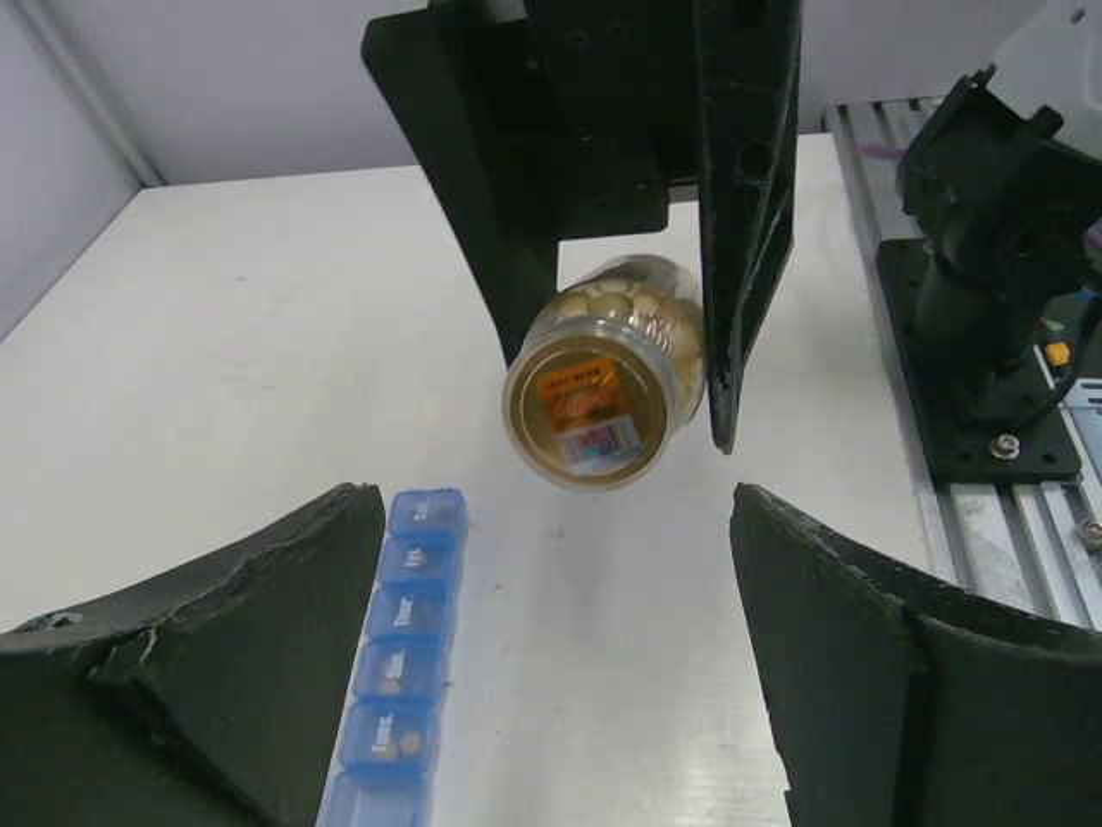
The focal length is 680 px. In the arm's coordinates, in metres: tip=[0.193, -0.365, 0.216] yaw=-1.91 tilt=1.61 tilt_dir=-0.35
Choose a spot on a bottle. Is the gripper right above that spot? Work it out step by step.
Bottle: pixel (603, 369)
Where the gripper would land: (632, 759)
Offset right in the picture ~ 0.014 m (measured parallel to the ground, though from here the point appears left of the landing spot)
Offset up in the picture ~ 0.020 m
Picture right, in the arm's axes = (cos(yaw), sin(yaw)) = (cos(-1.91), sin(-1.91)) = (-0.333, -0.943)
Picture up, in the arm's axes = (-sin(yaw), cos(yaw)) = (0.943, -0.333)
Move = offset right * picture right + offset up * picture up = 0.014 * (-0.333, -0.943) + 0.020 * (0.943, -0.333) = (0.014, -0.020) m
Target = tip + move = (0.193, -0.365) + (0.014, -0.020) = (0.207, -0.385) m
Distance to move = sqrt(0.014**2 + (-0.020)**2) = 0.024 m
Lined up (within 0.02 m)? 0.024 >= 0.02, so no
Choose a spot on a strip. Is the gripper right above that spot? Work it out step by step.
Strip: pixel (405, 674)
Where the gripper would land: (632, 759)
Offset right in the picture ~ -0.100 m
Offset up in the picture ~ 0.034 m
Picture right, in the arm's axes = (cos(yaw), sin(yaw)) = (cos(-1.91), sin(-1.91)) = (-0.333, -0.943)
Picture up, in the arm's axes = (-sin(yaw), cos(yaw)) = (0.943, -0.333)
Move = offset right * picture right + offset up * picture up = -0.100 * (-0.333, -0.943) + 0.034 * (0.943, -0.333) = (0.065, 0.083) m
Target = tip + move = (0.193, -0.365) + (0.065, 0.083) = (0.258, -0.282) m
Distance to move = sqrt(0.065**2 + 0.083**2) = 0.105 m
Lined up (within 0.02 m)? 0.105 >= 0.02, so no
